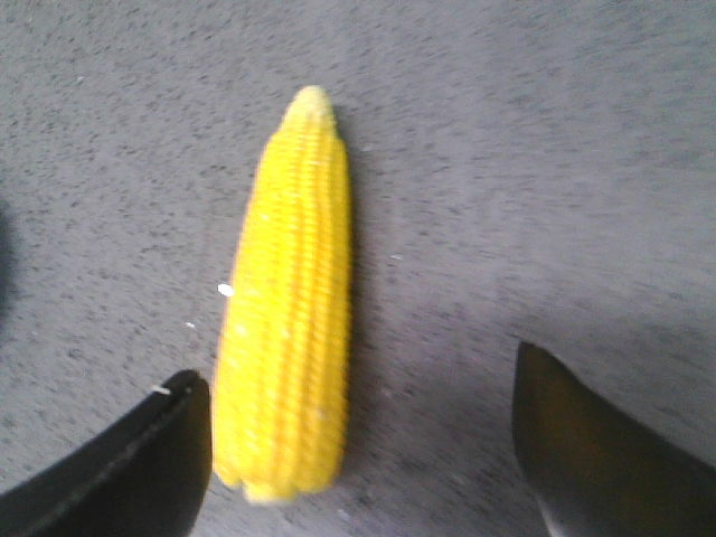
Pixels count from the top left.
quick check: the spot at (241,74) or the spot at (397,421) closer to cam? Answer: spot at (397,421)
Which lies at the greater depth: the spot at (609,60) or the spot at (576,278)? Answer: spot at (609,60)
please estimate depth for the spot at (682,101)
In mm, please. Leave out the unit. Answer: 286
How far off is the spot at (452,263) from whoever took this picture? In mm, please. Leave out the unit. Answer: 264
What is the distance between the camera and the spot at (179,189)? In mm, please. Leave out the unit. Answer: 298
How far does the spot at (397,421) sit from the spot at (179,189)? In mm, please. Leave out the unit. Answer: 166
